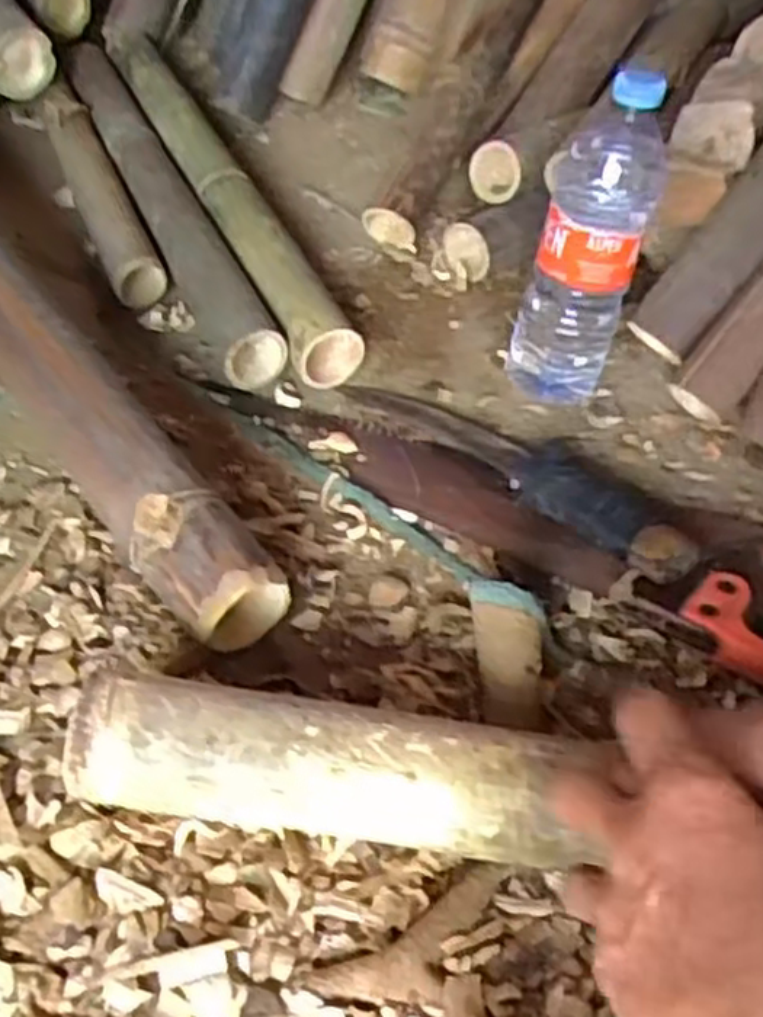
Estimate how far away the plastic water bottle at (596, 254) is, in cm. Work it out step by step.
Edge pixels: (646, 66), (539, 400)
Real span ≈ 25.2 cm
Span in the image = sqrt((646 - 539)^2 + (400 - 66)^2) = 351 px
Focal length ≈ 1020 px
Depth = focal length * real span / span in the image = 1020 * 25.2 / 351 = 73.2 cm
